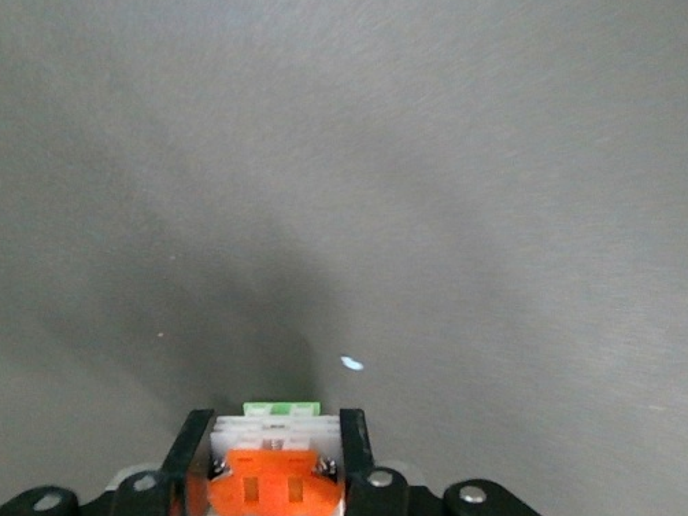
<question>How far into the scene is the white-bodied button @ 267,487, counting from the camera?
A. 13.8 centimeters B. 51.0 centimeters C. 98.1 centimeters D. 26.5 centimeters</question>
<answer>A. 13.8 centimeters</answer>
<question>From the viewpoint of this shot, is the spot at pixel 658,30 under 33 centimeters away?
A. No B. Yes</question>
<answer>B. Yes</answer>
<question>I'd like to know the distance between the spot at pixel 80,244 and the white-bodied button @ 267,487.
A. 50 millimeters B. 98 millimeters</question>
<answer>B. 98 millimeters</answer>
